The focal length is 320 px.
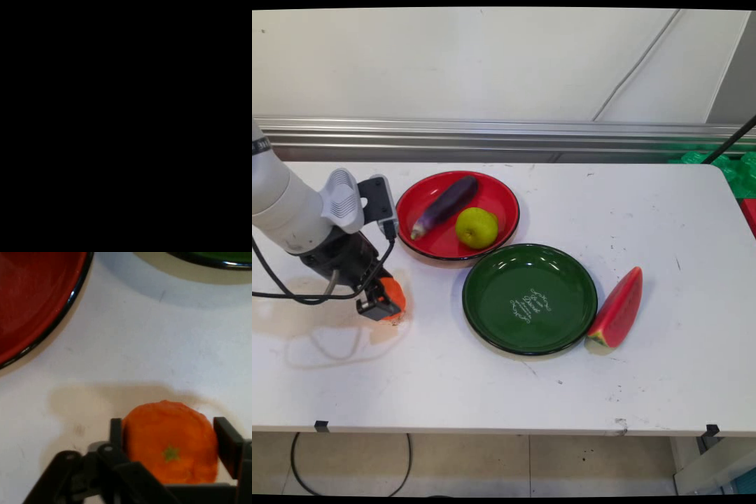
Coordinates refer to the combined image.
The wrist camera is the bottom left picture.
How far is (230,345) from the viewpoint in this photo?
243mm

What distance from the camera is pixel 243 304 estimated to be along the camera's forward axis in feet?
0.80

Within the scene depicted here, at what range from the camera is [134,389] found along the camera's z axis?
0.24 meters

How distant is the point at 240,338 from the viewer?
0.24 metres

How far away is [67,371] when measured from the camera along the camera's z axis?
24.9cm

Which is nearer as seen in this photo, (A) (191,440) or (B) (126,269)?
(A) (191,440)

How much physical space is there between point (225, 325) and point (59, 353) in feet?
0.42

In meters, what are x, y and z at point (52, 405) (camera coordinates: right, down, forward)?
(-0.058, 0.022, 0.248)

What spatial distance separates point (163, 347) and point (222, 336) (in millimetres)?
44

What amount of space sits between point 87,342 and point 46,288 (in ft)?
0.18

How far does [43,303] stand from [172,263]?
0.345 feet

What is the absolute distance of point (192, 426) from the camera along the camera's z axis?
16.1 centimetres

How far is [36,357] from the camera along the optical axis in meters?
0.25

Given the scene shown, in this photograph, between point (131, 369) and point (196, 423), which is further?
point (131, 369)

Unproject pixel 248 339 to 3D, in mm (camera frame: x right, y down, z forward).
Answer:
(91, -28, 243)

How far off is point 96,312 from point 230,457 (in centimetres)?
15.1

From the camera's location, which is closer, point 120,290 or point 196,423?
point 196,423

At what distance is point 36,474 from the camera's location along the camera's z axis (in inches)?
9.71

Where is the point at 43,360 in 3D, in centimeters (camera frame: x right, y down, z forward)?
(-6.6, -1.5, 25.1)

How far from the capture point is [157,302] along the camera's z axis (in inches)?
9.76

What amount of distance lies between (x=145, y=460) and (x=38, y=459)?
0.411ft
